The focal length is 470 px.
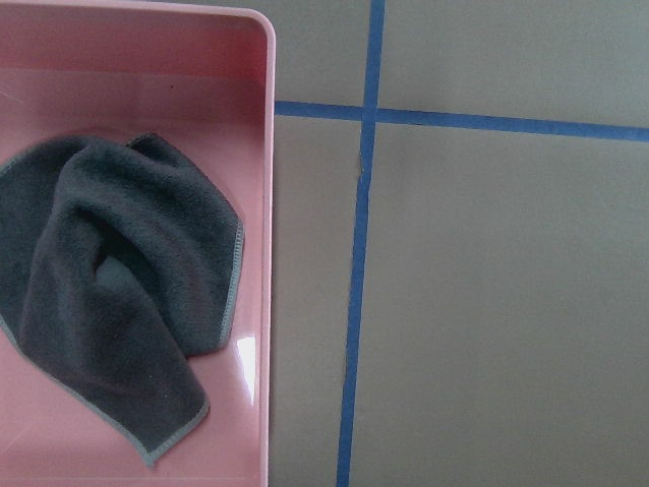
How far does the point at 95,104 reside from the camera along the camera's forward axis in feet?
1.094

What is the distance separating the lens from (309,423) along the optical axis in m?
0.371

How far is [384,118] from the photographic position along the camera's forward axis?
34.9 cm

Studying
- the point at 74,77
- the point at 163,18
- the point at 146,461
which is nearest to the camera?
the point at 163,18

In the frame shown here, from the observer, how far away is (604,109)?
358 millimetres

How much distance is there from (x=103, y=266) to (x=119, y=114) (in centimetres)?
10.9

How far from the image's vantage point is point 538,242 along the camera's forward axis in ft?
1.202

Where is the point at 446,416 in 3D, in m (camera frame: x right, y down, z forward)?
(0.097, 0.139, 0.377)

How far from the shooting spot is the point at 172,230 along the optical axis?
32.7 centimetres

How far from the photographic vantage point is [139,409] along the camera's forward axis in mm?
349

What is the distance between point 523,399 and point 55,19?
0.412 m

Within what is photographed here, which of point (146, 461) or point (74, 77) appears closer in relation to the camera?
point (74, 77)

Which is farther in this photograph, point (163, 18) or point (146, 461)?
point (146, 461)

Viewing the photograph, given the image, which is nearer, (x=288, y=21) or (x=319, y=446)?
(x=288, y=21)

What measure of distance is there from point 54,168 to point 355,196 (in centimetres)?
21.5

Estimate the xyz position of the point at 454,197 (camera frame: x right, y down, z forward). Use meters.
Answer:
(0.099, -0.035, 0.359)

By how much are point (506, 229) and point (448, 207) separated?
49 mm

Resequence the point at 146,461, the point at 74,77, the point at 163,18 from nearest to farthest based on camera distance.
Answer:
the point at 163,18 → the point at 74,77 → the point at 146,461

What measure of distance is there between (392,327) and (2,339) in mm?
293

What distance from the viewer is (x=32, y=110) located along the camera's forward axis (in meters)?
0.332

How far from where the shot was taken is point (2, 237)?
0.336 meters

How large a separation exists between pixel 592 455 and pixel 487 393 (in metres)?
0.107

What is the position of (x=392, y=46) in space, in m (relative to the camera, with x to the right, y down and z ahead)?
(0.049, -0.144, 0.344)
